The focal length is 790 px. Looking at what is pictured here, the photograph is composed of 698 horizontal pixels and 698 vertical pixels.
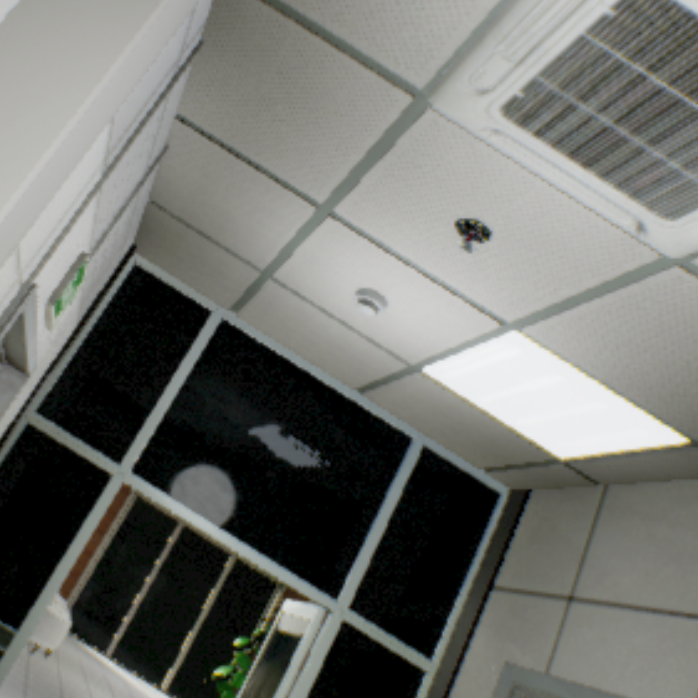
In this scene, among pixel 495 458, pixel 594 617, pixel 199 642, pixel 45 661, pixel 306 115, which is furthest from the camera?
pixel 199 642

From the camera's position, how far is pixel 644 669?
394cm

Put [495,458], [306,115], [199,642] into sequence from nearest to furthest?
1. [306,115]
2. [495,458]
3. [199,642]

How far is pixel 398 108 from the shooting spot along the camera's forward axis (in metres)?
2.77

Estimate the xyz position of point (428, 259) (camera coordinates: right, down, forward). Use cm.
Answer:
(32, -41, 359)

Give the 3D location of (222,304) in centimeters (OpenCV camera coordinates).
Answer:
(-87, -31, 523)

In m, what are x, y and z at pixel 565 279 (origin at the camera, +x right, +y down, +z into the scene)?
(0.81, -0.29, 3.28)

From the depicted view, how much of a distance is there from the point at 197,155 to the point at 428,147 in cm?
126

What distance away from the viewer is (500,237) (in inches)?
126

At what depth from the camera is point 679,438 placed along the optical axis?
4.03 m

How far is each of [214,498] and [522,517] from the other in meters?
1.98

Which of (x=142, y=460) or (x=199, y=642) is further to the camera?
(x=199, y=642)

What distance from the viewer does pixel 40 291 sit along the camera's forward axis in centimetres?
286

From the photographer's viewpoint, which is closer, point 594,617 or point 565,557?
point 594,617

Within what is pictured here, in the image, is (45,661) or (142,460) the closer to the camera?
(142,460)

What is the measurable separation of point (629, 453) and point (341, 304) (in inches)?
64.3

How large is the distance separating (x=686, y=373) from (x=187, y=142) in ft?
7.63

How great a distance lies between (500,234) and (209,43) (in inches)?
52.6

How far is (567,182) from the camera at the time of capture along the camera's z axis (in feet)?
8.82

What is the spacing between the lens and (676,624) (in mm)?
3925

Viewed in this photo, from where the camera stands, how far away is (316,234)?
3.83 m

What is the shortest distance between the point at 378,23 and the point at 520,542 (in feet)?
12.3

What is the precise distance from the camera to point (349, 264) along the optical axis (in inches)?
156
